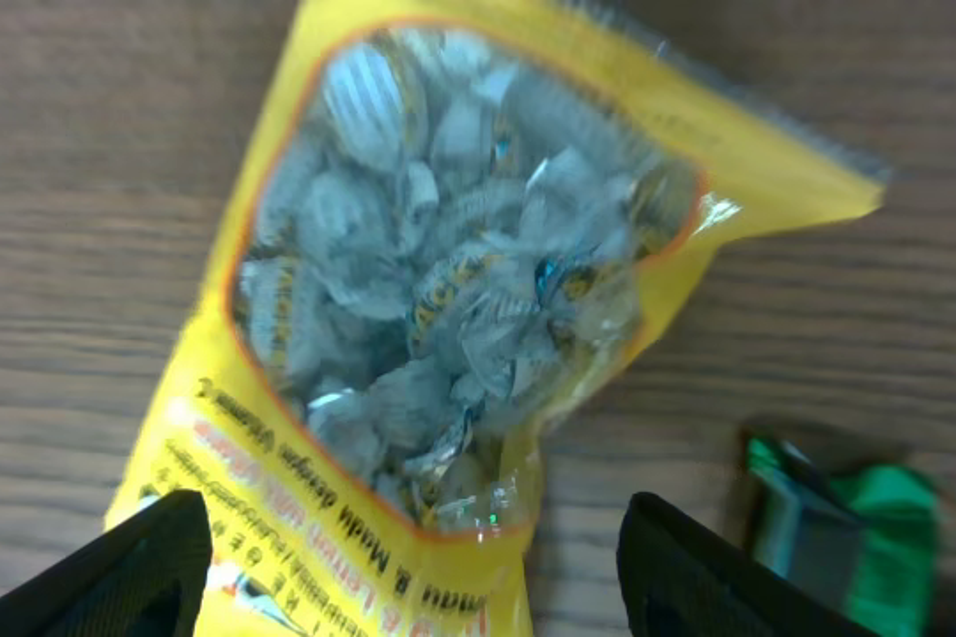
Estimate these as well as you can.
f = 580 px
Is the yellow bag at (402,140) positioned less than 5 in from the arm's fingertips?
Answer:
Yes
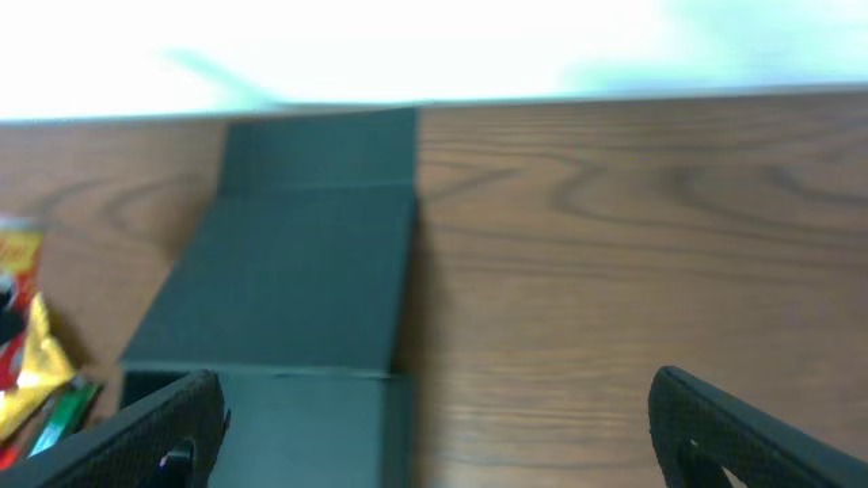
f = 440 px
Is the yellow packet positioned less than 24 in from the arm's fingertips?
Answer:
Yes
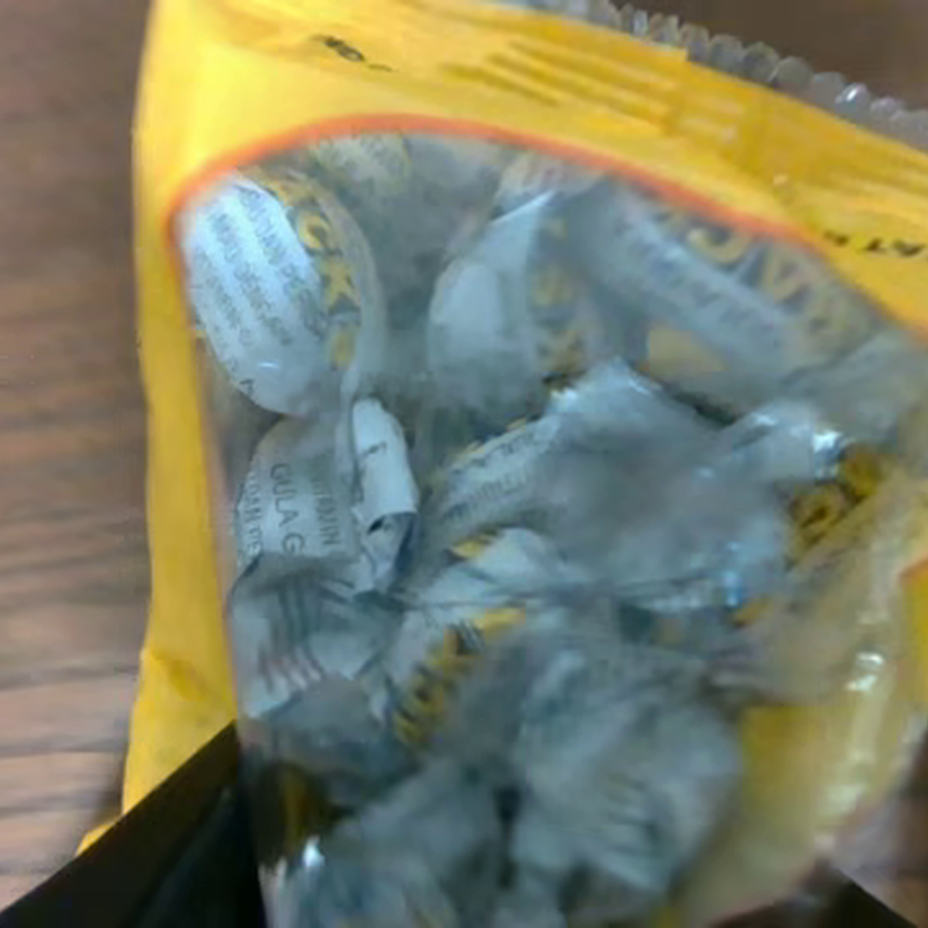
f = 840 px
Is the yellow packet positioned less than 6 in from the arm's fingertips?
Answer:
Yes
